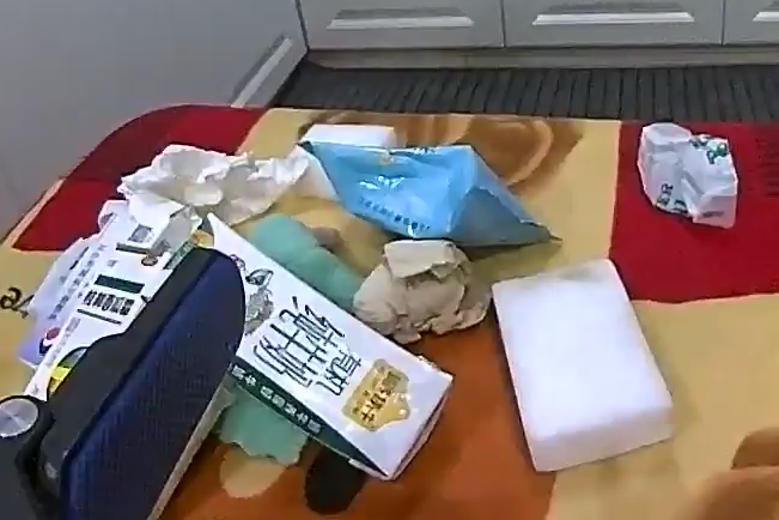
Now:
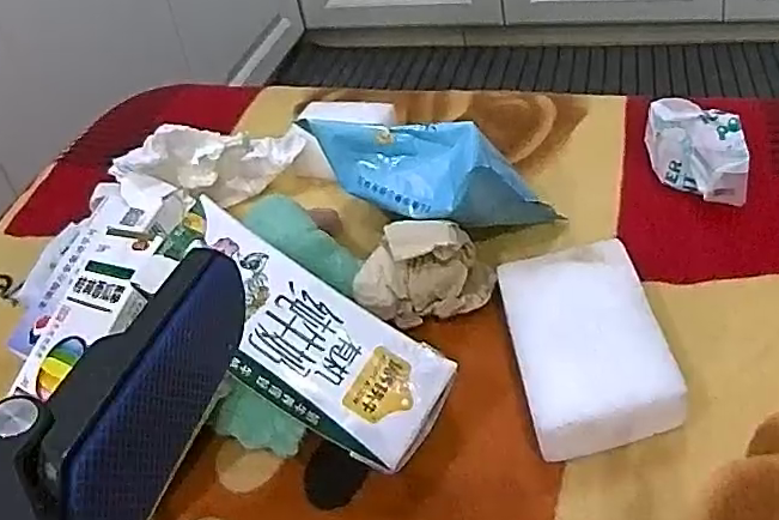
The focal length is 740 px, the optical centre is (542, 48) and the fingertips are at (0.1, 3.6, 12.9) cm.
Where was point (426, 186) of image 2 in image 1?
[425, 207]
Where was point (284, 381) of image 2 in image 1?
[286, 390]
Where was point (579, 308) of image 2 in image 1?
[571, 325]
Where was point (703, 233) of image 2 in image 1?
[692, 254]
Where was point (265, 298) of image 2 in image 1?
[269, 312]
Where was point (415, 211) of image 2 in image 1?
[414, 231]
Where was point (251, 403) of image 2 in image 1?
[255, 412]
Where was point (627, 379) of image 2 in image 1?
[616, 393]
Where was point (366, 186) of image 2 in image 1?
[367, 206]
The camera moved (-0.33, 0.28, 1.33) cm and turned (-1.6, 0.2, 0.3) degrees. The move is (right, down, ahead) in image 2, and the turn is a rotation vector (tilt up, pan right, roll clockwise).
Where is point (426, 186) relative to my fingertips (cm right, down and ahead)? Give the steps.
Match in image 1: (425, 207)
Lens distortion: small
With the camera's turn undone = (425, 207) rotated by (1.6, -0.2, -0.3) degrees = (424, 186)
Disparity in x = 424 - 426 = -2 px, too small to triangulate
Estimated depth ~ 32.9 cm
Right of the camera ~ -5.3 cm
Down from the camera ~ 6.2 cm
From the fingertips = (right, down, depth) - fingertips = (-5.3, 6.2, 32.9) - (0.1, 3.6, 12.9) = (-5.4, 2.6, 20.0) cm
Would the fingertips close on that exact spot? no
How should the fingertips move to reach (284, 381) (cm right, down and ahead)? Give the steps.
Match in image 1: (286, 390)
Lens distortion: too large to triangulate
Estimated depth ~ 23.0 cm
Right of the camera ~ -9.1 cm
Down from the camera ~ 11.7 cm
From the fingertips = (right, down, depth) - fingertips = (-9.1, 11.7, 23.0) - (0.1, 3.6, 12.9) = (-9.2, 8.1, 10.1) cm
Would the fingertips close on that exact spot? no
